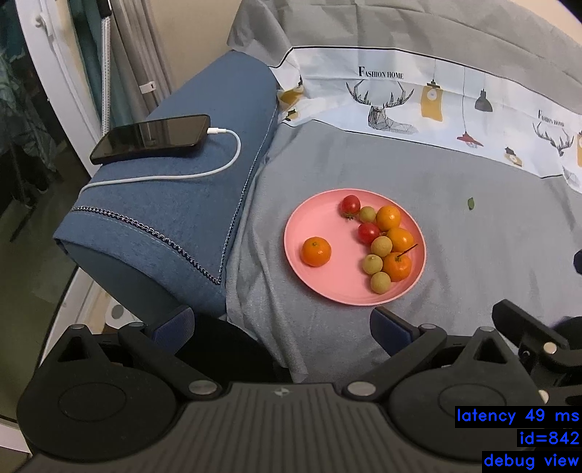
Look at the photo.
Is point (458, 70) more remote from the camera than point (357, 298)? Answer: yes
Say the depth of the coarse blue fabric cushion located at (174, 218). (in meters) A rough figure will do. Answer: The camera is 0.25 metres from the coarse blue fabric cushion located at (174, 218).
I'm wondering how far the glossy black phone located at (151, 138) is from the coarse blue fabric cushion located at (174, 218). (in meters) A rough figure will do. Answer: Best guess: 0.12 metres.
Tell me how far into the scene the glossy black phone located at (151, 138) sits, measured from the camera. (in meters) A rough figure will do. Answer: That's 0.29 metres.
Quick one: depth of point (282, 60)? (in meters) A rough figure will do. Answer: Depth: 0.55 metres.
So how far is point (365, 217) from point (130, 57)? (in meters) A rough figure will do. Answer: I get 0.79 metres.
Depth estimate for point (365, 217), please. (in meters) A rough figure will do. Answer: It's roughly 0.39 metres from the lens.
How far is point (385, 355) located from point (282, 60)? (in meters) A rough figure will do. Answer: 0.65 metres
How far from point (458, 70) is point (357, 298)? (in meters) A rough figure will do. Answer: Just about 0.68 metres.
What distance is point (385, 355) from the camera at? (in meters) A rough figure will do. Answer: Its depth is about 0.29 metres.
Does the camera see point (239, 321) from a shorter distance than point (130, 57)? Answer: yes
